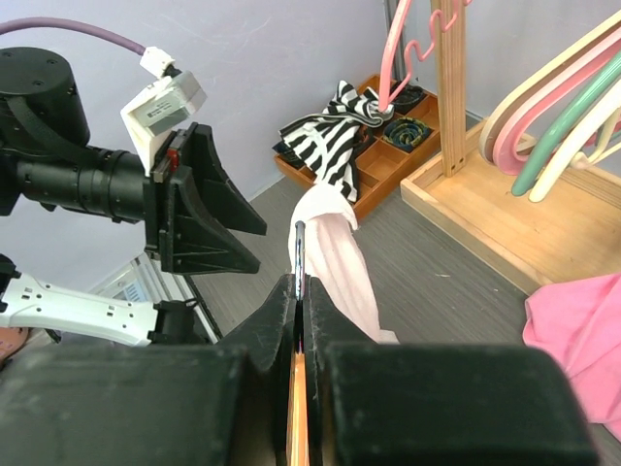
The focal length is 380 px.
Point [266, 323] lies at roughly ninety-four millimetres from the camera.
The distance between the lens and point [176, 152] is three hundred millimetres.
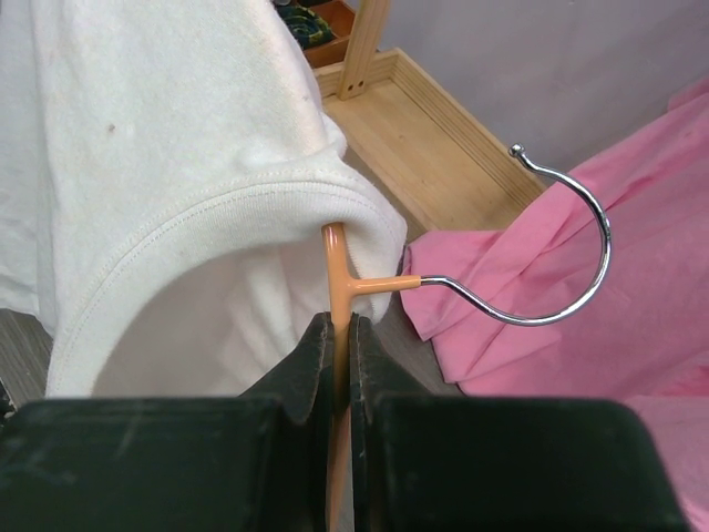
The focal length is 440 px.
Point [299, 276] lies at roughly one hundred fifty-three millimetres from the camera.
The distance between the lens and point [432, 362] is five hundred three millimetres.
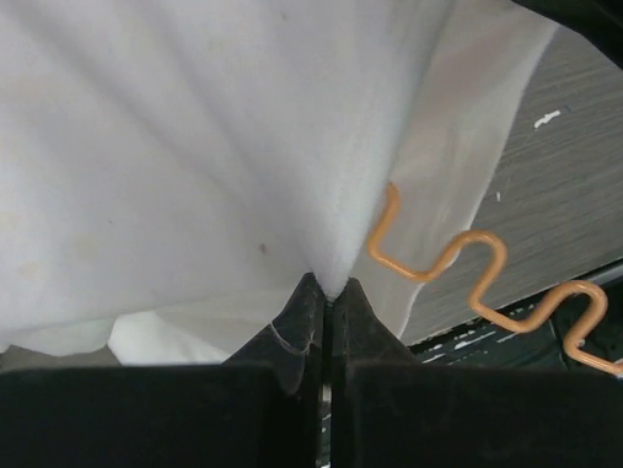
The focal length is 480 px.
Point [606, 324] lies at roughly four hundred forty millimetres from the camera.
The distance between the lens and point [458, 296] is four hundred nineteen millimetres.
